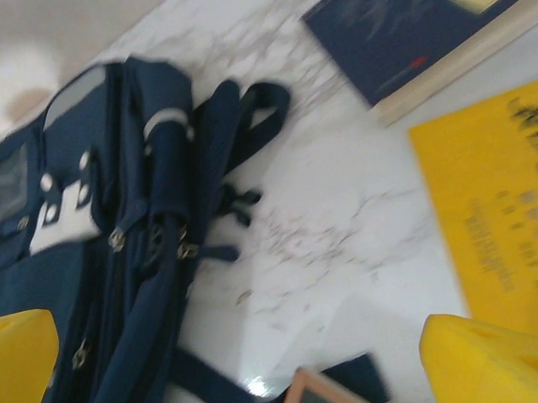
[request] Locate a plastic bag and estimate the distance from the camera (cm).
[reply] I don't see any plastic bag in this image.
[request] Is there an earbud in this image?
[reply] no
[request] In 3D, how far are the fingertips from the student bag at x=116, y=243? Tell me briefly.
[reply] About 19.3 cm straight-line.
